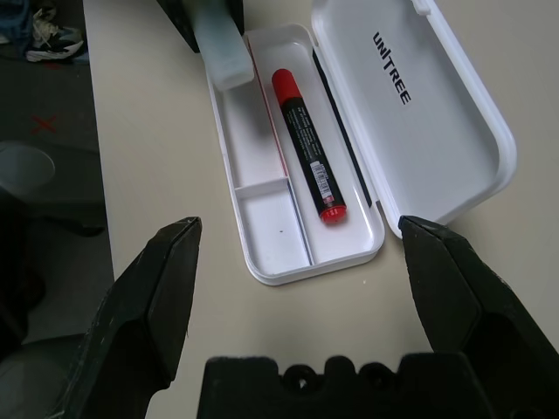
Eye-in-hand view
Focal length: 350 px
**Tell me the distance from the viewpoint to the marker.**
0.221 m or so.

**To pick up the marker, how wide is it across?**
It's about 0.017 m across.

